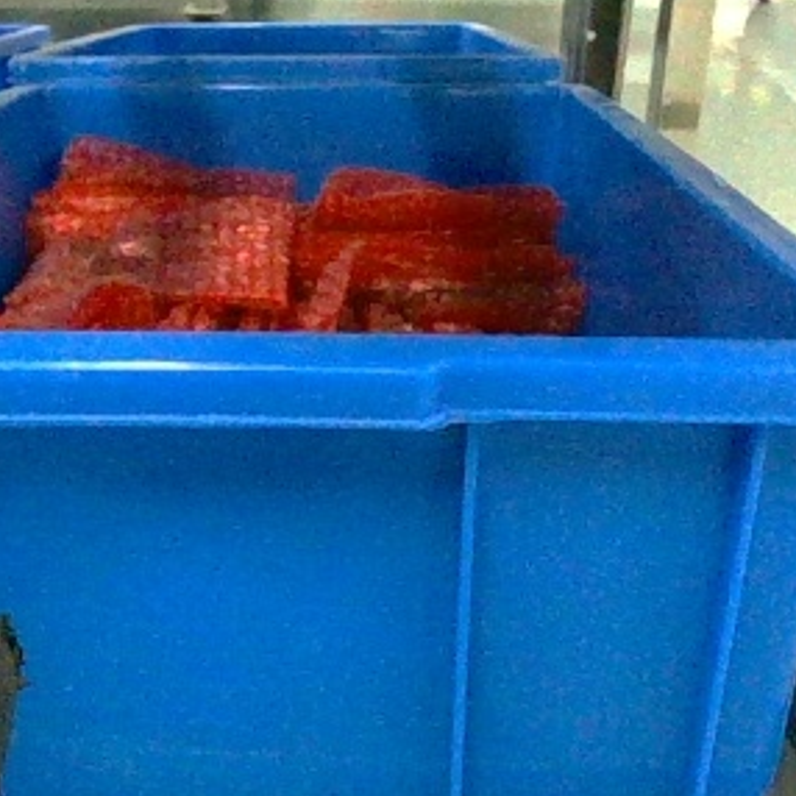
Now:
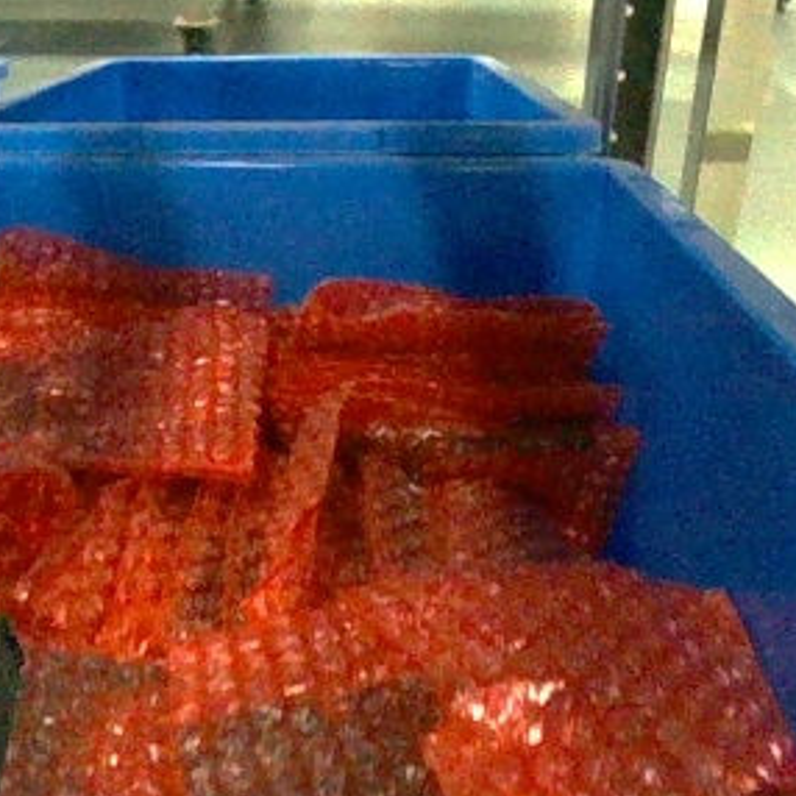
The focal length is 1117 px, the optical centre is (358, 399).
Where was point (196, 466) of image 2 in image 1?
[242, 295]
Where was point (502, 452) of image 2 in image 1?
[479, 300]
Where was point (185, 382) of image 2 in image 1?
[229, 244]
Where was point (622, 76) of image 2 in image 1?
[591, 36]
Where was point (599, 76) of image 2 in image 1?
[572, 35]
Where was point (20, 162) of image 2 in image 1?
[88, 86]
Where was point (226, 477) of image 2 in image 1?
[265, 304]
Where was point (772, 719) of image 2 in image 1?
hidden
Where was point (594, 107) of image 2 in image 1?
[568, 61]
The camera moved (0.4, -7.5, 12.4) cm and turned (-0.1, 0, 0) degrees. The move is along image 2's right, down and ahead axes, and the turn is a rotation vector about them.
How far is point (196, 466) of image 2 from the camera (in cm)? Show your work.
Match in image 1: (242, 295)
Lens distortion: small
With the camera's turn undone = (242, 295) rotated by (0.1, 0, 0) degrees = (242, 293)
Disparity in y = 293 - 466 = -173 px
Pixels from centre = 293 - 399 = -106 px
Depth = (focal length * move down - pixels from centre * move ahead) / disparity = (1117 * (-7.5) - (-106) * 12.4) / (-173) = (-8377.5 - (-1314.4)) / (-173) = -7063.1 / (-173) = 40.8 cm
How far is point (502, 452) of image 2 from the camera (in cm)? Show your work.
Match in image 1: (479, 300)
Lens distortion: small
With the camera's turn undone = (479, 300) rotated by (0.1, 0, 0) degrees = (479, 298)
Disparity in y = 298 - 452 = -154 px
Pixels from centre = 298 - 399 = -101 px
Depth = (focal length * move down - pixels from centre * move ahead) / disparity = (1117 * (-7.5) - (-101) * 12.4) / (-154) = (-8377.5 - (-1252.4)) / (-154) = -7125.1 / (-154) = 46.3 cm
